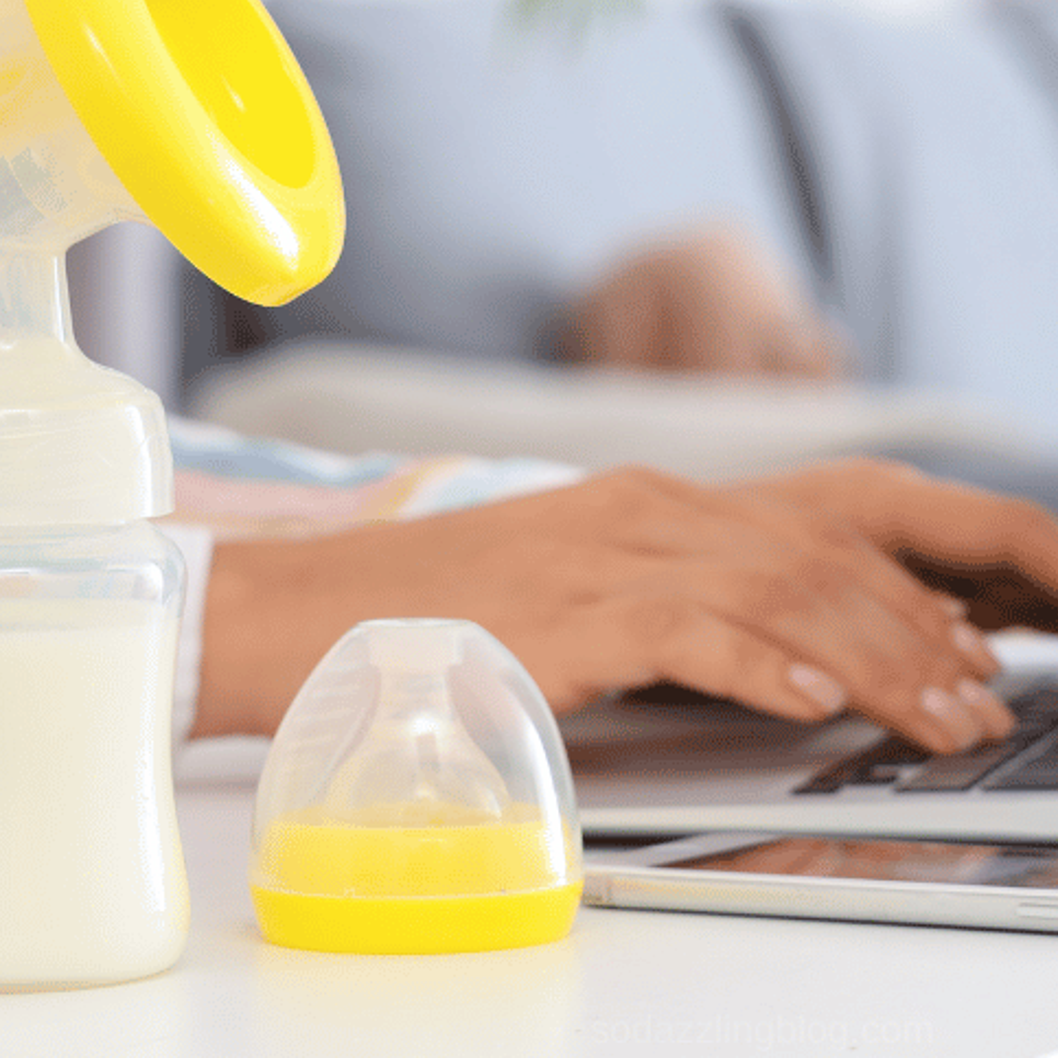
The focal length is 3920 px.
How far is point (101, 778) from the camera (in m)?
0.610
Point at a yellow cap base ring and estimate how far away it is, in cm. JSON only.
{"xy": [417, 918], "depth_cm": 63.7}
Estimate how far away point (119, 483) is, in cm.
60.5
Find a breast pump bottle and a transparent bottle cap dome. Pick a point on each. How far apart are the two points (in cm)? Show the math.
Breast pump bottle: pixel (1, 401), depth ≈ 60.2 cm
Transparent bottle cap dome: pixel (417, 800), depth ≈ 64.4 cm
Offset in the image plane ≈ 8.9 cm
Depth offset = 64.4 - 60.2 = 4.2 cm
Total distance = √(offset in the image plane² + depth offset²) = √(8.9² + 4.2²) = 9.8 cm
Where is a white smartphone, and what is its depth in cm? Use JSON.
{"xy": [960, 883], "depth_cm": 66.1}
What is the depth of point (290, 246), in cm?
58.1
